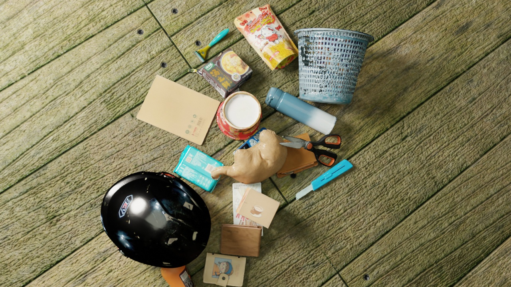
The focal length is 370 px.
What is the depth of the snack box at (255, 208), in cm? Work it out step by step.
Endpoints: (241, 199), (274, 215)
True size ≈ 10.1 cm
Size in the image = √((274 − 241)² + (215 − 199)²) = 37 px
Depth = focal length × true size ÷ size in the image = 370 × 10.1 ÷ 37 = 101.0 cm
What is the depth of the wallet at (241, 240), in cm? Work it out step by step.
Endpoints: (220, 240), (260, 240)
True size ≈ 11.2 cm
Size in the image = 260 − 220 = 40 px
Depth = focal length × true size ÷ size in the image = 370 × 11.2 ÷ 40 = 103.6 cm
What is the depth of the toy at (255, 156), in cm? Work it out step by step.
Endpoints: (212, 177), (274, 131)
True size ≈ 21.8 cm
Size in the image = √((274 − 212)² + (177 − 131)²) = 77 px
Depth = focal length × true size ÷ size in the image = 370 × 21.8 ÷ 77 = 104.8 cm
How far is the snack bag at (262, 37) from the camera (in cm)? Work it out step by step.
Endpoints: (248, 11), (284, 67)
True size ≈ 20.6 cm
Size in the image = √((284 − 248)² + (67 − 11)²) = 67 px
Depth = focal length × true size ÷ size in the image = 370 × 20.6 ÷ 67 = 113.8 cm
